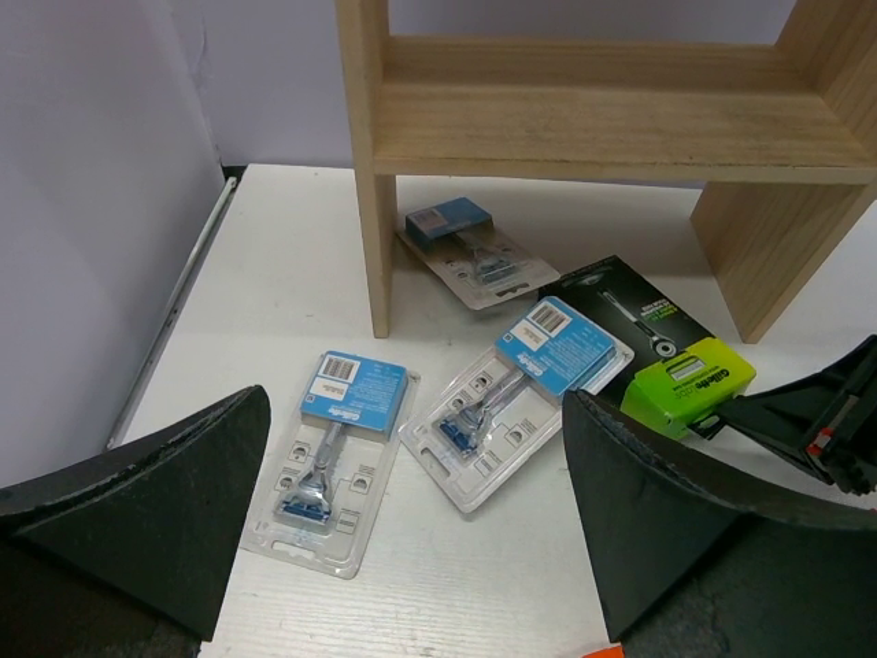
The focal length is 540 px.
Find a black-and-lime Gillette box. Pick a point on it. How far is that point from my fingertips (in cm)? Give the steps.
Where the fingertips would meet: pixel (417, 397), depth: about 14.9 cm
Black-and-lime Gillette box: pixel (683, 370), depth: about 45.2 cm
Forward = object depth - fingertip depth = 45.2 - 14.9 = 30.3 cm
Right of the fingertips: about 21.3 cm
Down from the fingertips: about 1.3 cm
Total distance = sqrt(forward^2 + right^2 + down^2) = sqrt(30.3^2 + 21.3^2 + 1.3^2) = 37.1 cm
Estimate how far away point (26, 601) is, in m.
0.062
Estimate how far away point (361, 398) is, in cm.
48.6
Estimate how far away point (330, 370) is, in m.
0.503
